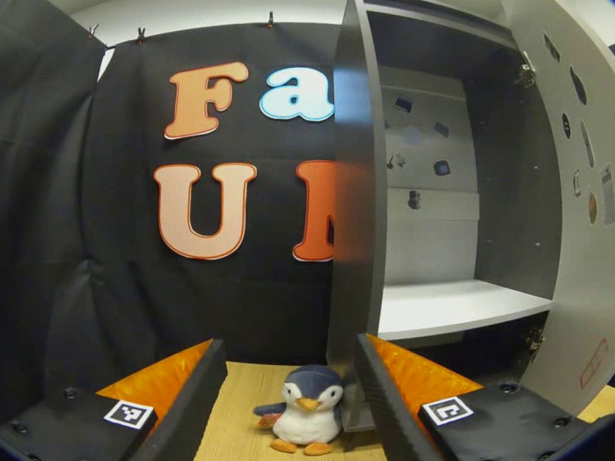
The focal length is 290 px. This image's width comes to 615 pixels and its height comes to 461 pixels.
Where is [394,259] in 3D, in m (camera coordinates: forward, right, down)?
(0.605, 0.197, 0.075)

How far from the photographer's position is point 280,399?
1.838 feet

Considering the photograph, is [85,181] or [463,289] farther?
[85,181]

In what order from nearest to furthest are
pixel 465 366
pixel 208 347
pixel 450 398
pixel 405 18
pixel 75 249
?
1. pixel 450 398
2. pixel 208 347
3. pixel 405 18
4. pixel 465 366
5. pixel 75 249

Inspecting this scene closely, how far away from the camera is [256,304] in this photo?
737 mm

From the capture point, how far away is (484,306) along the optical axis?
1.239 ft

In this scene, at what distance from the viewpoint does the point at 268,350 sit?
2.460 feet

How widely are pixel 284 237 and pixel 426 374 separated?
2.113 feet

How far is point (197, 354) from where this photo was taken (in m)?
0.12

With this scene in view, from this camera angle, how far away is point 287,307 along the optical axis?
74.0cm

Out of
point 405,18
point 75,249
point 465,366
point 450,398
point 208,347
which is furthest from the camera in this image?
point 75,249

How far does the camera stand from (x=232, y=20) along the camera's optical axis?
2.579 ft

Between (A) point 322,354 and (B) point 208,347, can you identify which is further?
(A) point 322,354

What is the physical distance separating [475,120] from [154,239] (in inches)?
38.85

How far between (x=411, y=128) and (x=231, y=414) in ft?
2.85

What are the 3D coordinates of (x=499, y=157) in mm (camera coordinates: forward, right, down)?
(511, 447, -178)

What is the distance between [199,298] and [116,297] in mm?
283

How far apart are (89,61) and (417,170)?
4.050ft

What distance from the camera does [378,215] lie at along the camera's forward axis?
12.21 inches

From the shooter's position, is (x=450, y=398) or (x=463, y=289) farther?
(x=463, y=289)

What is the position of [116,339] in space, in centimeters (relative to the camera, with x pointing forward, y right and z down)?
(68.4, -60.5, 41.7)

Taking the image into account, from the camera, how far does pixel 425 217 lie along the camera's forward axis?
598 mm

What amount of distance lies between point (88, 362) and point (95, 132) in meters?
0.88
